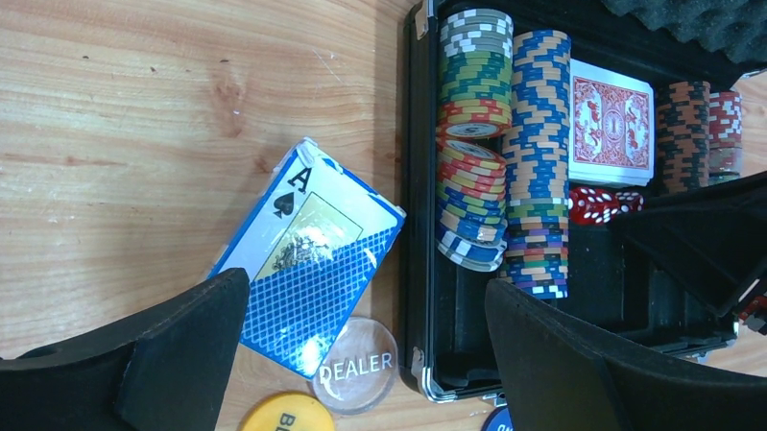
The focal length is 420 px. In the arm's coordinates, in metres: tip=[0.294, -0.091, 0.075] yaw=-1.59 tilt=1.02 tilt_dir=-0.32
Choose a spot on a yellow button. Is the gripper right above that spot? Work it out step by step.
Yellow button: pixel (287, 428)
Spot straight below the gripper: (323, 278)
Offset right in the picture ~ -0.010 m
Offset up in the picture ~ -0.073 m
Picture right, in the arm's axes = (cos(yaw), sin(yaw)) = (cos(-1.59), sin(-1.59)) = (-0.019, -1.000)
Picture up, in the arm's axes = (-sin(yaw), cos(yaw)) = (1.000, -0.019)
Move = offset right * picture right + offset up * picture up = -0.010 * (-0.019, -1.000) + (-0.073) * (1.000, -0.019) = (-0.073, 0.011) m
New position = tip + move = (0.294, -0.091) + (-0.073, 0.011) = (0.221, -0.080) m
Distance to move = sqrt((-0.073)**2 + 0.011**2) = 0.074 m
Lined up (within 0.02 m)? 0.074 >= 0.02, so no
